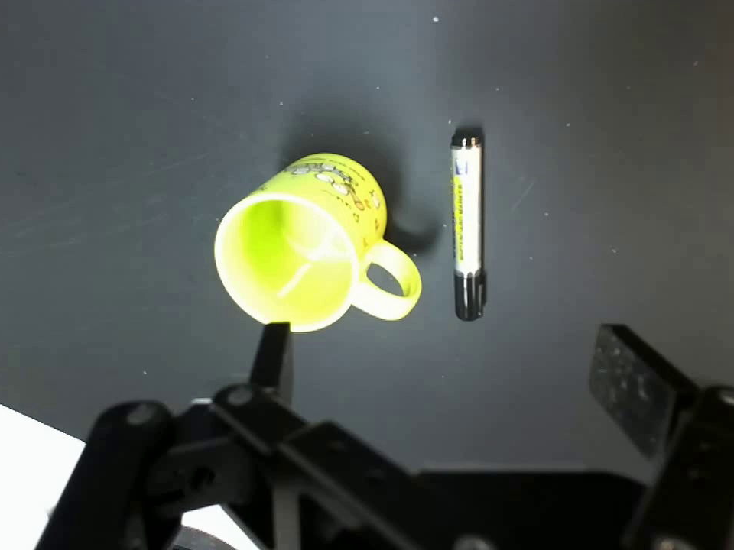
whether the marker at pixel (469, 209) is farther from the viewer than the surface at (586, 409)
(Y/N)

N

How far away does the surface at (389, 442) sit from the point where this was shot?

481 millimetres

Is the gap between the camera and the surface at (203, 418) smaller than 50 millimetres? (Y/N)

N

